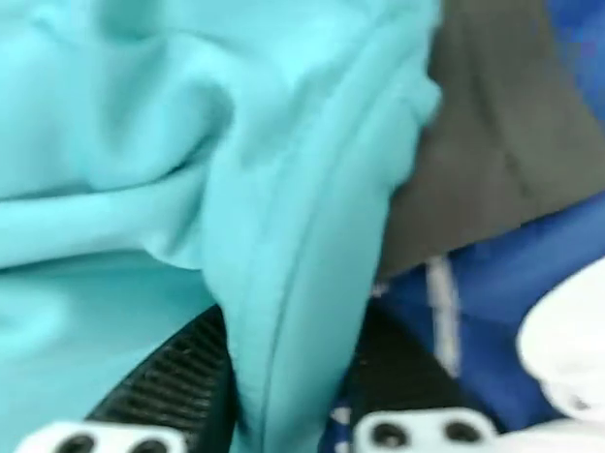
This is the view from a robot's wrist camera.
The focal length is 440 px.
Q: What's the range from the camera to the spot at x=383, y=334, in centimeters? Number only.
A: 10.6
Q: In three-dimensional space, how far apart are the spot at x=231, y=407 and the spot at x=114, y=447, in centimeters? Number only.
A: 3.1
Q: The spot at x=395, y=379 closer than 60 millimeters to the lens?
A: no
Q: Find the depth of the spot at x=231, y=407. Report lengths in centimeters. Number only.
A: 9.7
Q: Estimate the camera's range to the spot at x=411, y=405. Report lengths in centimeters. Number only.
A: 8.3
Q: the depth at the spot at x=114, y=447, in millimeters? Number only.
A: 70
